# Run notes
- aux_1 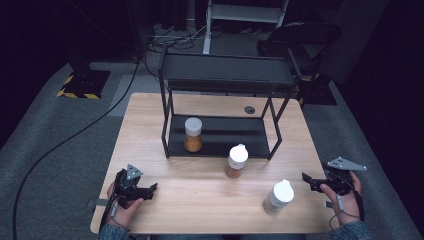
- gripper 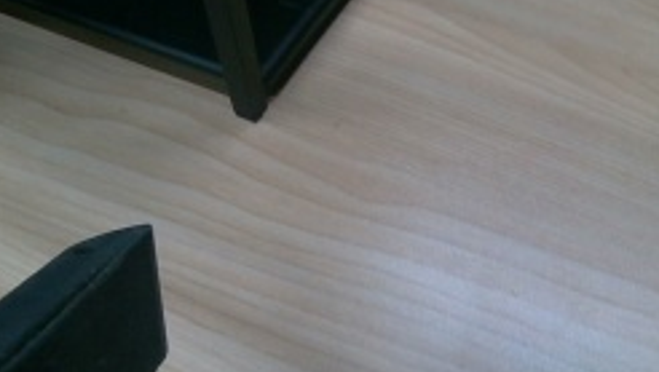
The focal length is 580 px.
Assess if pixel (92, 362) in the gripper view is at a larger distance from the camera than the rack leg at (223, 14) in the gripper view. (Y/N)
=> N
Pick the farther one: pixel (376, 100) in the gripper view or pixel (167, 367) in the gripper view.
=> pixel (376, 100) in the gripper view
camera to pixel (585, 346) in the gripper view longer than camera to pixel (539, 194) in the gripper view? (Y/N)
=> N
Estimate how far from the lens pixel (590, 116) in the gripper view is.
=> about 235 millimeters
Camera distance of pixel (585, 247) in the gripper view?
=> about 201 millimeters
